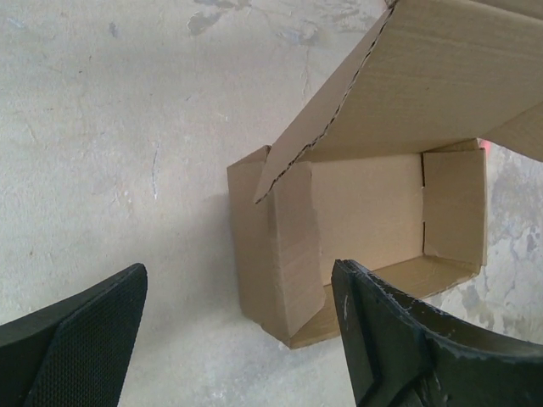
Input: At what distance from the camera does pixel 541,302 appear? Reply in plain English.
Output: Along the camera's viewing axis, pixel 541,302 is 381 millimeters out.
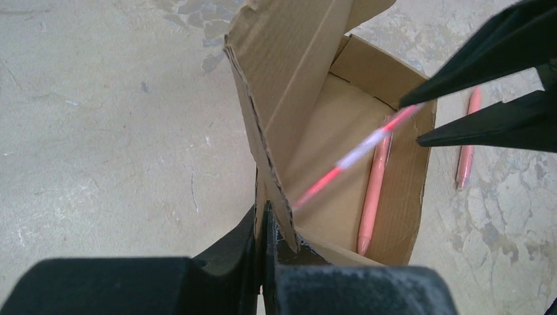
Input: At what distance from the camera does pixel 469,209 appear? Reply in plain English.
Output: Along the camera's viewing axis, pixel 469,209 is 290 millimeters out.
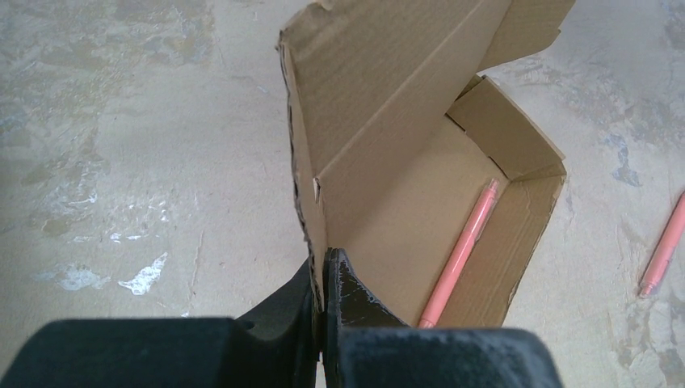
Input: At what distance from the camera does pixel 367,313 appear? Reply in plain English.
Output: Along the camera's viewing axis, pixel 367,313 is 81 millimeters out.
